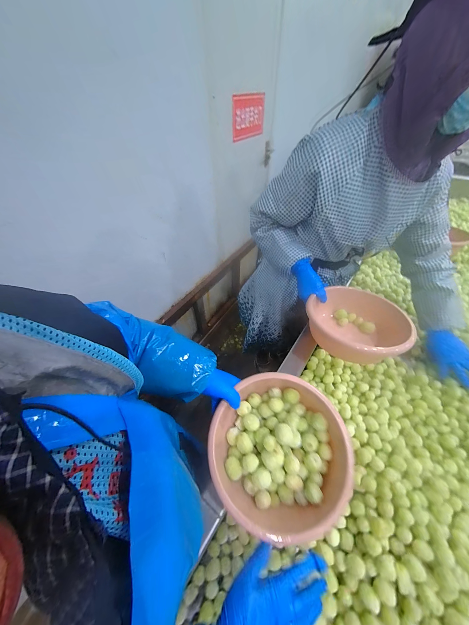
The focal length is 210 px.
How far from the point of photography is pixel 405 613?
35.9 cm

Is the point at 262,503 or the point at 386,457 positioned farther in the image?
the point at 386,457

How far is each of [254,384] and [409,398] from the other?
50.9 centimetres

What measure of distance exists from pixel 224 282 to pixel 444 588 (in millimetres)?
1600

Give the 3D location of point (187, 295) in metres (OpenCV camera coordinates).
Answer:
(-0.298, -0.106, 1.334)

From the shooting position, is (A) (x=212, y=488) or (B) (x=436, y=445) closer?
(A) (x=212, y=488)

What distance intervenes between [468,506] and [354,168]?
2.579ft

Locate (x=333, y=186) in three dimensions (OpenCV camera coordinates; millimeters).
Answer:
(219, -280, 465)

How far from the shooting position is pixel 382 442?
1.715 feet

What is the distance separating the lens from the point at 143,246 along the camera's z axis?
41.21 inches

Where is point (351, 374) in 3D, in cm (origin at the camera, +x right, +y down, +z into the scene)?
(38.6, 20.5, 69.3)

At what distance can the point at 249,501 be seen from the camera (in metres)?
0.368

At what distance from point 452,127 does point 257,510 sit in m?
0.752

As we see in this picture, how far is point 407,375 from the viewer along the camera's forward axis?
66.8cm

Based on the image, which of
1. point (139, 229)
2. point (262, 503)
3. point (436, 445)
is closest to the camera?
point (262, 503)

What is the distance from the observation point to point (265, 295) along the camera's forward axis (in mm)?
818

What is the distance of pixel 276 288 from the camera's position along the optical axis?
76.3 centimetres

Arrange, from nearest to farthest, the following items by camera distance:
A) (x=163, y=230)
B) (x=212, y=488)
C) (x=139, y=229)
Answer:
1. (x=212, y=488)
2. (x=139, y=229)
3. (x=163, y=230)

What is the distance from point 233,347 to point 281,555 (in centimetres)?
134.4

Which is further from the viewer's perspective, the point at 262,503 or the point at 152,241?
the point at 152,241

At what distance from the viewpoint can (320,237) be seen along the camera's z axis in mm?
581

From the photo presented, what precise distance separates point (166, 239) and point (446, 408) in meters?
1.300

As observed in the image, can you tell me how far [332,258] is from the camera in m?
0.640
